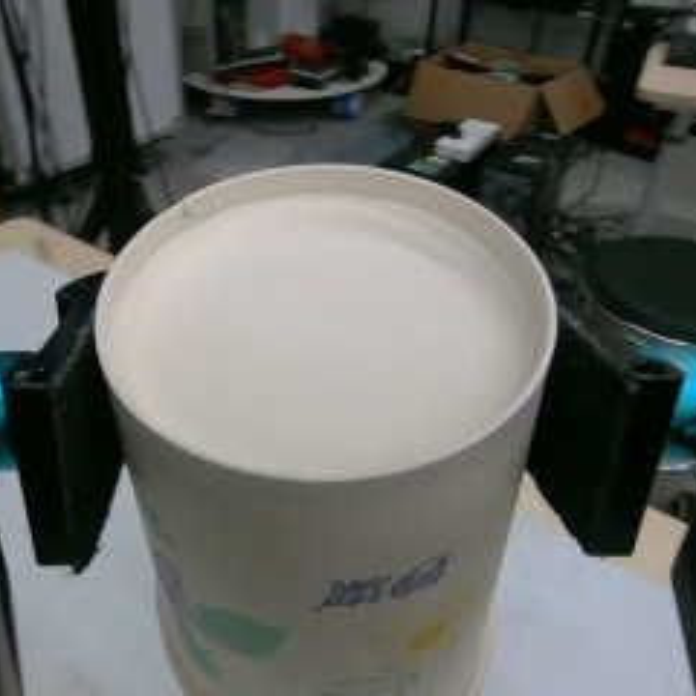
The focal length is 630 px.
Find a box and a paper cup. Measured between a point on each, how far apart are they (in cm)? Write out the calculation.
Box: pixel (552, 100), depth ≈ 228.6 cm
Paper cup: pixel (326, 305), depth ≈ 8.7 cm
Difference in the image plane ≈ 137.6 cm
Depth difference = 228.6 - 8.7 = 219.9 cm
Total distance = √(difference in the image plane² + depth difference²) = √(137.6² + 219.9²) = 259.4 cm
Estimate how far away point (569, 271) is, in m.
1.836
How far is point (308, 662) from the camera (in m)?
0.087
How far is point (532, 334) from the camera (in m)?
0.083
